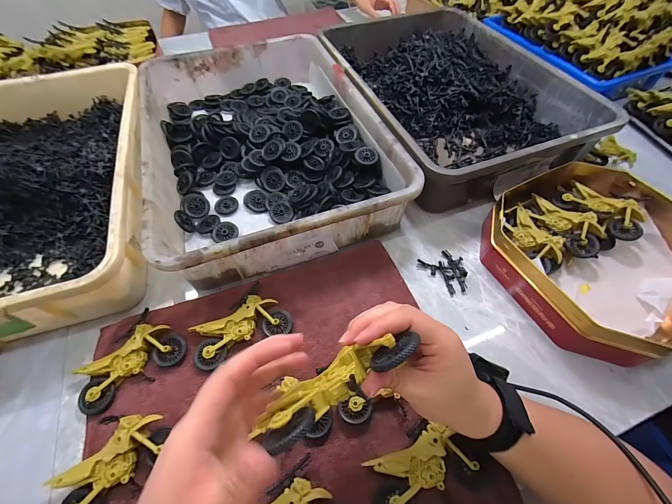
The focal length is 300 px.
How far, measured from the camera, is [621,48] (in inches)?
23.82

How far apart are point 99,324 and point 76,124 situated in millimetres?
471

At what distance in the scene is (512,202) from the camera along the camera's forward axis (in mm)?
499

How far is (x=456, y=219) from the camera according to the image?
49.1cm

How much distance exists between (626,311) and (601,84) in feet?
1.584

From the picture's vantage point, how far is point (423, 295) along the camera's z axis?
41.6 centimetres

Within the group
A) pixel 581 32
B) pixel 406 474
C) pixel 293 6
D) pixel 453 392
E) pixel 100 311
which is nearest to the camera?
pixel 453 392

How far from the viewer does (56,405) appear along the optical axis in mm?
349

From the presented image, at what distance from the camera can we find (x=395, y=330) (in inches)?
8.44

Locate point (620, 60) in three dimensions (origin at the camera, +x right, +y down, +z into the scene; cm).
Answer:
(55.4, -37.3, 58.6)

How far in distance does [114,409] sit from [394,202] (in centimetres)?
40.3

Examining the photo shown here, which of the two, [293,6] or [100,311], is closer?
[100,311]

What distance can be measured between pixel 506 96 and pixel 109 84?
2.593ft

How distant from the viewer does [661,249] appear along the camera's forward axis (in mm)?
430

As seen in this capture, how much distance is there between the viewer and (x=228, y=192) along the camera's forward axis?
52.5cm

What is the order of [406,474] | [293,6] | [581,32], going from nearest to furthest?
[406,474] → [581,32] → [293,6]

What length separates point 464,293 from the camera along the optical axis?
41.5 cm

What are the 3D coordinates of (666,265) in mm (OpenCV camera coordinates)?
(466, 19, 425)

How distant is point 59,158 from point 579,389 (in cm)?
79.4

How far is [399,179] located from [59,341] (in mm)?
500

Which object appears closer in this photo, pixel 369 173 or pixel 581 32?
pixel 369 173

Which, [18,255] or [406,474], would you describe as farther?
[18,255]

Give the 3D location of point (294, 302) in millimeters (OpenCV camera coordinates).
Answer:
(-55, 67, 404)
